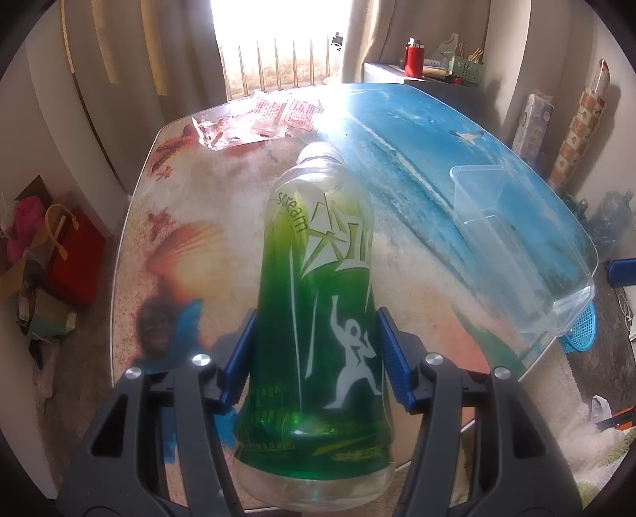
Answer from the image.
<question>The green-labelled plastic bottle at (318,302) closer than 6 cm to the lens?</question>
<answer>no</answer>
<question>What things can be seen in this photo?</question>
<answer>Gripper jaws, green-labelled bottle, beach-print table, clear plastic tray, crumpled clear wrapper, curtains, red can-like item, red bag</answer>
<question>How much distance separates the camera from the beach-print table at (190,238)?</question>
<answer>20 cm</answer>
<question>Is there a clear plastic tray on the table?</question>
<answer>Yes, on the right side.</answer>
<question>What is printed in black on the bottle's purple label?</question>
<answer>The label is green, with white print.</answer>
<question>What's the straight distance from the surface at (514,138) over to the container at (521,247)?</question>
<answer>140 cm</answer>
